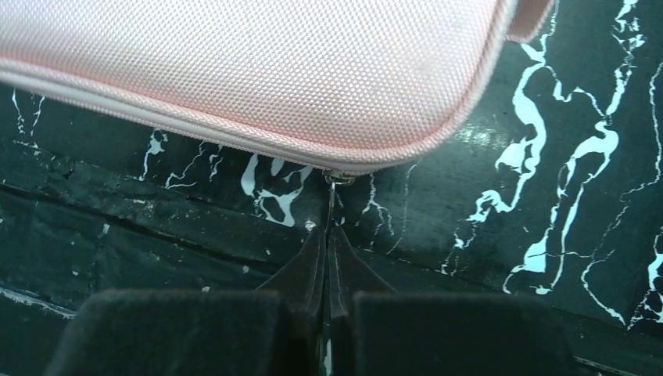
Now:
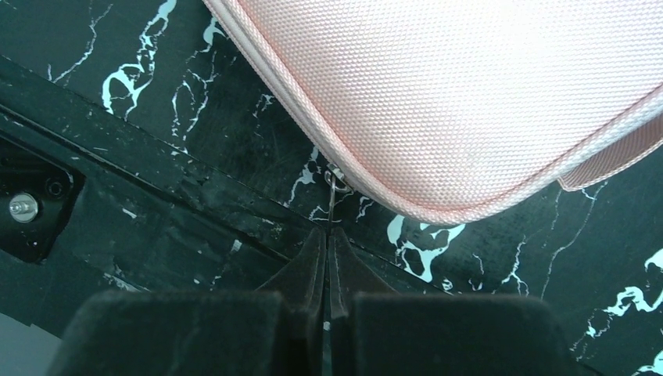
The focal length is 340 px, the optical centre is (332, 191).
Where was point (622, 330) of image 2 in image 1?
[488, 235]
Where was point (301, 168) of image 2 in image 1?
[148, 140]
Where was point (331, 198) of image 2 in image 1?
[183, 163]
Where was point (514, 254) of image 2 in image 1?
[369, 182]
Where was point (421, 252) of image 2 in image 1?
[278, 198]
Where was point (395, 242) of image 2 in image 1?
[251, 193]
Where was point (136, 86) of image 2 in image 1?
out of view
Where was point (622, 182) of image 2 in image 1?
hidden
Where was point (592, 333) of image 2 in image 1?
[460, 244]
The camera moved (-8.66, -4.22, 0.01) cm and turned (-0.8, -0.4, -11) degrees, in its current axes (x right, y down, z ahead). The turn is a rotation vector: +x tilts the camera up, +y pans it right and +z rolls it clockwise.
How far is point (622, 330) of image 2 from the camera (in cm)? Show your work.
Match in image 1: (488, 235)
Lens distortion: small
Without the rotation = (488, 235) rotated by (0.8, 0.4, 11) degrees = (480, 260)
Shift in x = 480 - 622 = -142 px
Pixels from centre = 480 - 332 = 148 px
Depth = (focal length * move right - pixels from centre * move ahead) / shift = (340 * (-8.66) - 148 * 0.01) / (-142) = (-2944.4 - 1.48) / (-142) = -2945.88 / (-142) = 20.7 cm
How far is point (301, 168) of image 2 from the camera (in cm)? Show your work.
Match in image 1: (148, 140)
Lens distortion: small
Without the rotation = (148, 140) rotated by (0.8, 0.4, 11) degrees = (164, 101)
Shift in x = 164 - 301 = -137 px
Pixels from centre = 164 - 332 = -168 px
Depth = (focal length * move right - pixels from centre * move ahead) / shift = (340 * (-8.66) - (-168) * 0.01) / (-137) = (-2944.4 - (-1.68)) / (-137) = -2942.72 / (-137) = 21.5 cm
